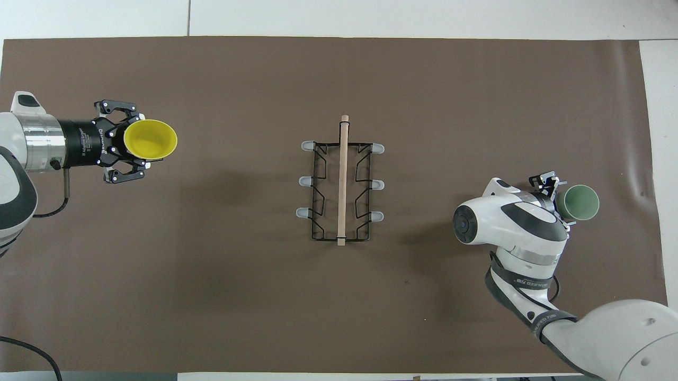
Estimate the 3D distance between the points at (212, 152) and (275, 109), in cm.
18.4
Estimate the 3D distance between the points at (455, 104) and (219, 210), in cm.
62.0
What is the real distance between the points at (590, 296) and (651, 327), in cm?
51.6
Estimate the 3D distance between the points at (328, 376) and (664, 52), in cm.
112.4
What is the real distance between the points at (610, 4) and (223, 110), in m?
1.007
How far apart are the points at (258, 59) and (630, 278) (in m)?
1.022
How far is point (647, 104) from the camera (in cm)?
87.8
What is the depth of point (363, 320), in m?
0.821
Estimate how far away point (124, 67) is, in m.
0.893
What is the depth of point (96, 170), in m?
0.861
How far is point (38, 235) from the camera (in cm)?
84.5
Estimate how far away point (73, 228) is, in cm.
84.7
